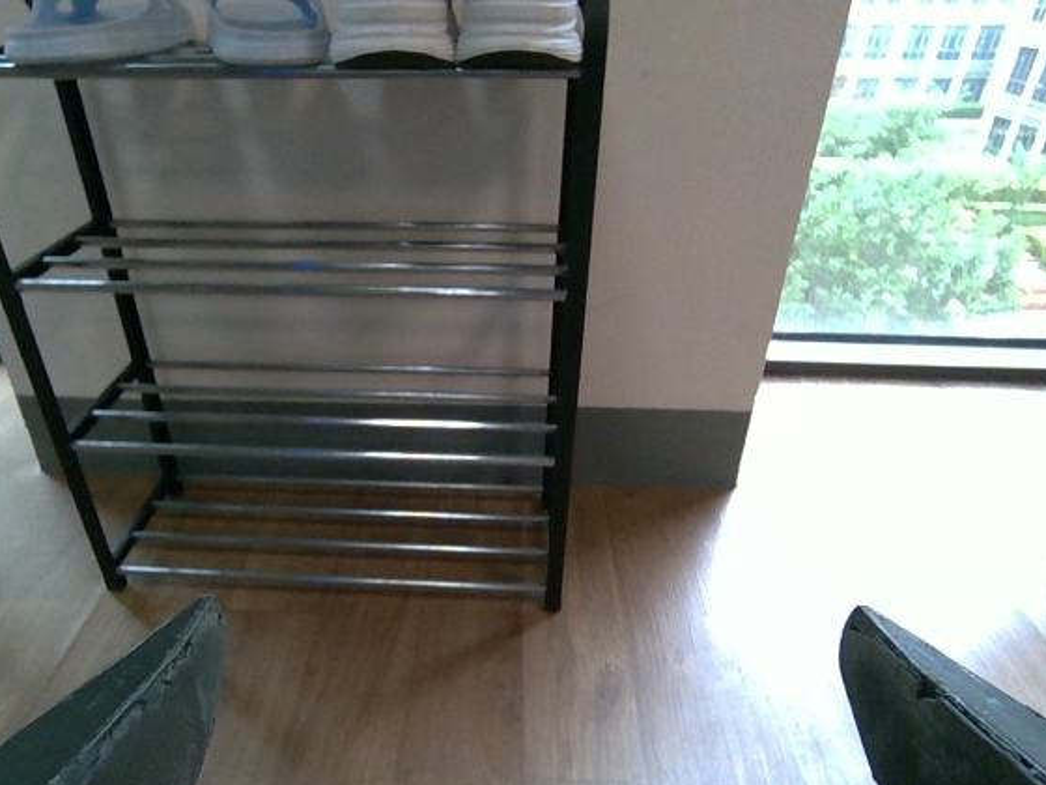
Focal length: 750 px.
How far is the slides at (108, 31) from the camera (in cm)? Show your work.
Actual span ≈ 12.8 cm
Opposite edges: (12, 31), (191, 31)
Apparent span = 191 - 12 = 179 px
Depth = focal length * actual span / apparent span = 750 * 12.8 / 179 = 53.6 cm
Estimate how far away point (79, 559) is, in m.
0.877
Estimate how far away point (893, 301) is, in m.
1.236
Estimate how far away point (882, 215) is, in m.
1.160
